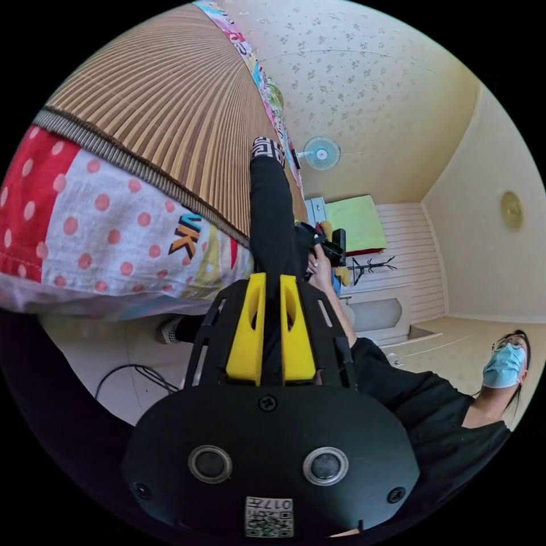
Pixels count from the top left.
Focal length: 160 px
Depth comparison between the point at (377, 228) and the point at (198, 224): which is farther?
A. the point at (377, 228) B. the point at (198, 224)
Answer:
A. the point at (377, 228)
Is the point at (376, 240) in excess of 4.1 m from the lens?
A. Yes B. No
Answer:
B. No
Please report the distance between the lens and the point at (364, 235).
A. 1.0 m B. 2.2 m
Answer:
B. 2.2 m
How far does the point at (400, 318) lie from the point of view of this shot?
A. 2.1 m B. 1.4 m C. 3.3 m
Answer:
A. 2.1 m
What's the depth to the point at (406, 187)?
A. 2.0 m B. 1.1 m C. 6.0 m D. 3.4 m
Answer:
A. 2.0 m
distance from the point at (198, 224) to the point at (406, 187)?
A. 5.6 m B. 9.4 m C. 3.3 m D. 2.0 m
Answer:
C. 3.3 m
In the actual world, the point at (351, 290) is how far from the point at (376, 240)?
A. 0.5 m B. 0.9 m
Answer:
B. 0.9 m
